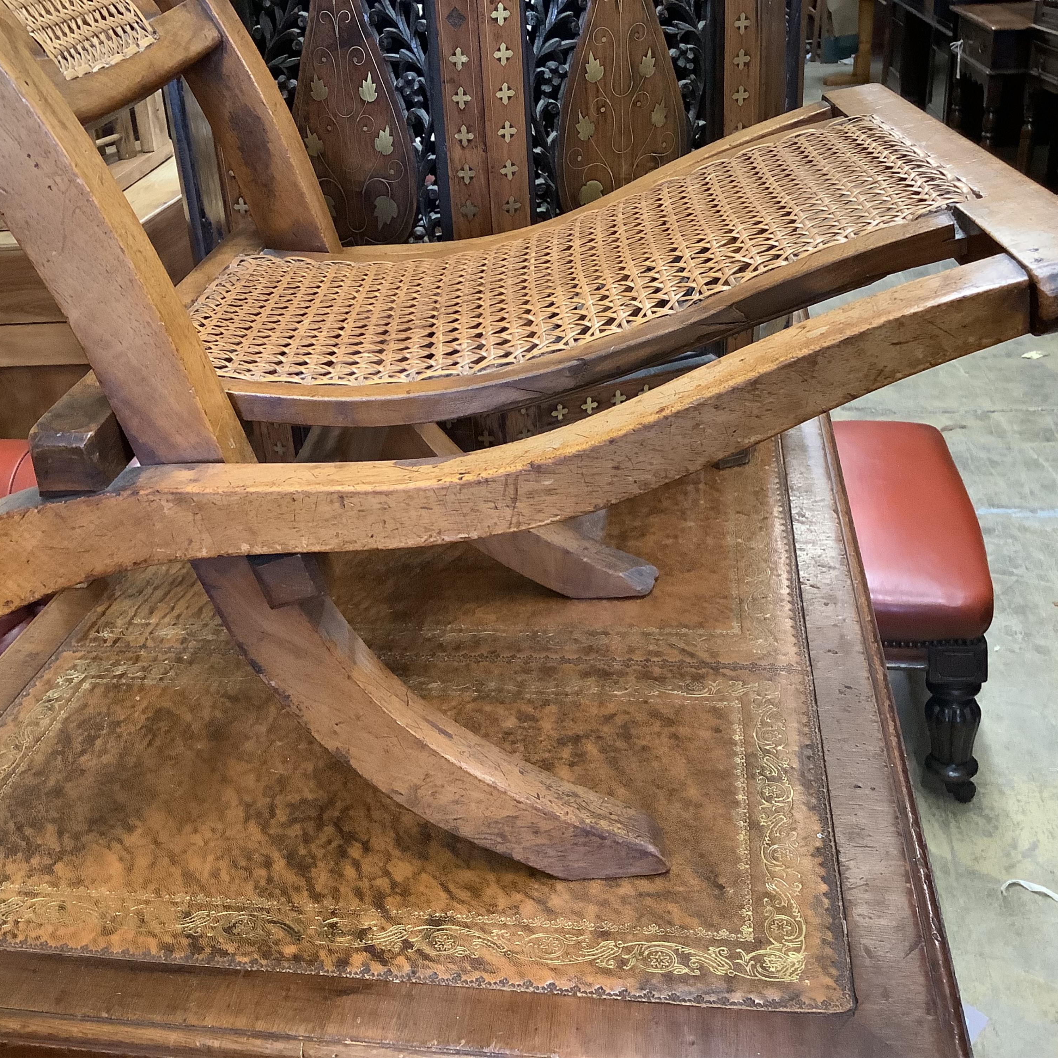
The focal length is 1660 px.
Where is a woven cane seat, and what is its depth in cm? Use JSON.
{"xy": [567, 264], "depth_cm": 118.1}
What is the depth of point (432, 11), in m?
1.405
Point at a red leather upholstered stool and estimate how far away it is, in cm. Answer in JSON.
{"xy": [923, 575], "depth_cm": 166.5}
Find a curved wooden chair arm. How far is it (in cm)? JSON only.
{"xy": [309, 520], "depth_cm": 97.4}
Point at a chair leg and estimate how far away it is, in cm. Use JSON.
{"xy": [418, 738], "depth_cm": 104.1}
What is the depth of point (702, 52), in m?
1.436
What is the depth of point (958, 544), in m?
1.704
